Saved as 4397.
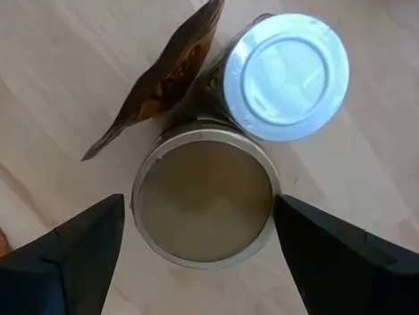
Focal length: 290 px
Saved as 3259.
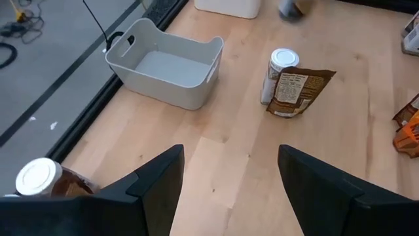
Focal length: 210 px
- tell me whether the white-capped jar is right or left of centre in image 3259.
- Left
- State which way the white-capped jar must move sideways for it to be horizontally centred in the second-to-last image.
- Left
